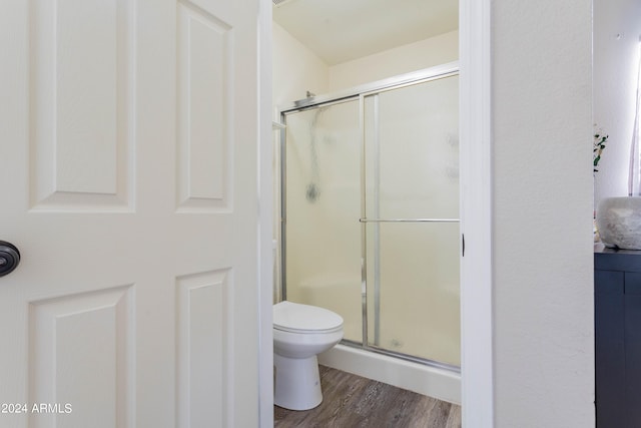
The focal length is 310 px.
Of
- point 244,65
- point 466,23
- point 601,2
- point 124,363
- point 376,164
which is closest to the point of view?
point 124,363

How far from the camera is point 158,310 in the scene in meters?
0.78

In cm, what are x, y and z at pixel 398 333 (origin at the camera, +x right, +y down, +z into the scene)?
(54, 83, 214)

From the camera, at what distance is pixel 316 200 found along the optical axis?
7.98ft

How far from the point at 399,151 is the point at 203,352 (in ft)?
5.72

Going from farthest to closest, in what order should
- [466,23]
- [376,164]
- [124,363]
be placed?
[376,164] > [466,23] > [124,363]

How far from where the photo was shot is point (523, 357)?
804mm

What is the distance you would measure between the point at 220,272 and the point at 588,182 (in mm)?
1004

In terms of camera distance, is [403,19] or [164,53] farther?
[403,19]

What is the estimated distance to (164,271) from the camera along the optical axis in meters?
0.80

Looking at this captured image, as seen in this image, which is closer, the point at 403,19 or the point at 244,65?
the point at 244,65

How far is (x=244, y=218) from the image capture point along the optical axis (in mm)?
1030

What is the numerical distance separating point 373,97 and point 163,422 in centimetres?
208

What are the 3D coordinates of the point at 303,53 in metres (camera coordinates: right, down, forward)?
(-0.14, -1.37, 2.63)

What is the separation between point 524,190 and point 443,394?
1.45 m

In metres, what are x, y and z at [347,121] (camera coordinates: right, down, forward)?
(0.20, -0.69, 2.30)

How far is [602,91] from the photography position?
1321 millimetres

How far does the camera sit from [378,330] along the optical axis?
85.2 inches

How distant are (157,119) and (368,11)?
6.52 ft

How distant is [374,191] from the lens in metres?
2.21

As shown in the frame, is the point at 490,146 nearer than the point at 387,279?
Yes

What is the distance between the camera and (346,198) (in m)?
2.32

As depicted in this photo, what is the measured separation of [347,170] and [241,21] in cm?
141
